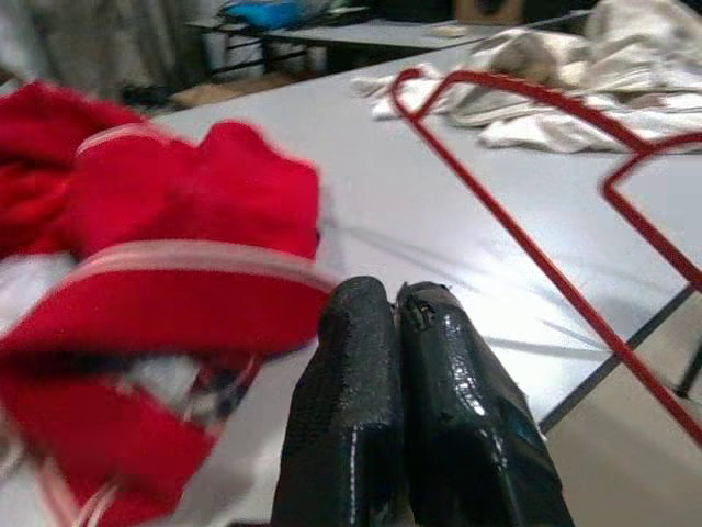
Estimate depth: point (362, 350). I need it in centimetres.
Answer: 6.7 centimetres
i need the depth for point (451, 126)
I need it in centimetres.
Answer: 54.8 centimetres
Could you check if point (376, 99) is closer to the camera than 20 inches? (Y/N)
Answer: N
